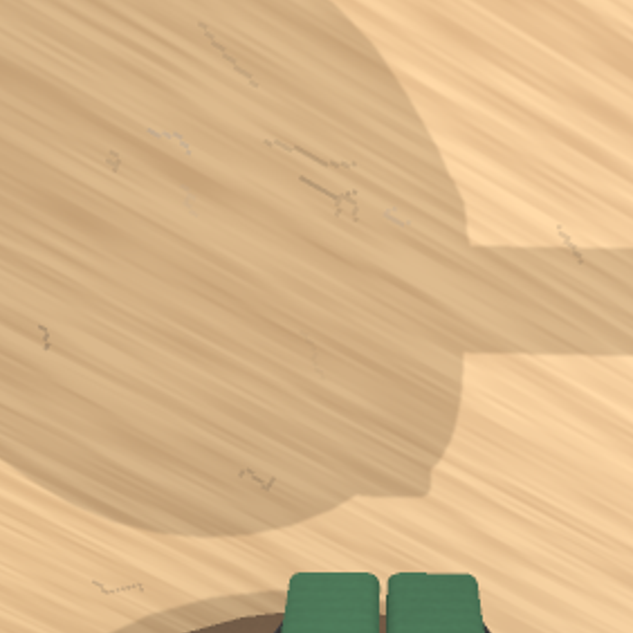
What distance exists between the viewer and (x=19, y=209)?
156 millimetres

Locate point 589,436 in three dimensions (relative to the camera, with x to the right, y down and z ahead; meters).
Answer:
(0.039, 0.017, 0.159)

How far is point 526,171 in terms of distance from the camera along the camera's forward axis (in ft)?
0.49

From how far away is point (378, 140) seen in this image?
5.88 inches

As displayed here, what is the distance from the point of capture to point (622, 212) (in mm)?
149

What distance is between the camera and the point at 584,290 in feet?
0.50

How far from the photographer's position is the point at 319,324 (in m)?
0.16

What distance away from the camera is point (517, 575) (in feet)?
0.55

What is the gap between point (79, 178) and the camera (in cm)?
15.4

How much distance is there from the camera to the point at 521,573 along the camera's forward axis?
0.17 meters
